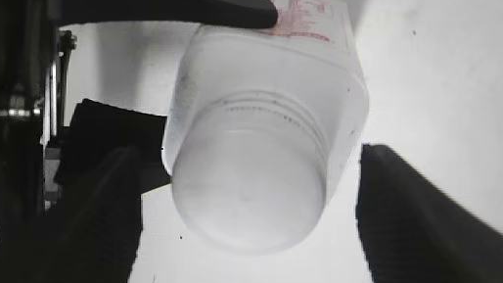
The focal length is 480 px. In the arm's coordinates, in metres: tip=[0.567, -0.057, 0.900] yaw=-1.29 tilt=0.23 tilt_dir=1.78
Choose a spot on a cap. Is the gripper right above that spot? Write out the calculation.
Cap: at (248, 198)
Going straight down, the gripper lands at: (250, 181)
Error right in the image ~ 0.000 m
Error up in the image ~ -0.003 m
Image right, in the arm's axes = (cos(yaw), sin(yaw)) = (cos(-1.29), sin(-1.29)) = (0.277, -0.961)
Image up, in the arm's axes = (-sin(yaw), cos(yaw)) = (0.961, 0.277)
Move = error right * image right + error up * image up = 0.000 * (0.277, -0.961) + (-0.003) * (0.961, 0.277) = (-0.003, -0.001) m
Target = tip + move = (0.567, -0.057) + (-0.003, -0.001) = (0.564, -0.058) m
Distance to move = sqrt((-0.003)**2 + (-0.001)**2) = 0.003 m
Lined up (within 0.02 m)? 0.003 < 0.02, so yes
